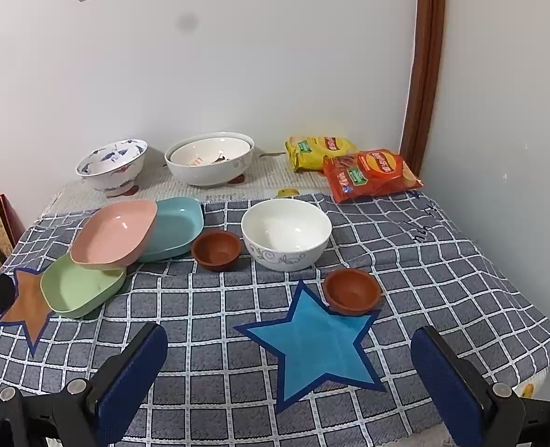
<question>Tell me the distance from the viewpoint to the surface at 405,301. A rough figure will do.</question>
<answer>about 343 millimeters</answer>
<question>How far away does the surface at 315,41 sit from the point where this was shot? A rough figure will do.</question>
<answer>about 587 millimeters</answer>
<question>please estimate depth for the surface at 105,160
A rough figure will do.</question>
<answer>about 626 millimeters</answer>
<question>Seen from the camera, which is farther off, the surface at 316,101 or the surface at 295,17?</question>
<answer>the surface at 316,101</answer>
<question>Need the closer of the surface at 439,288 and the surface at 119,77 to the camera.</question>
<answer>the surface at 439,288</answer>
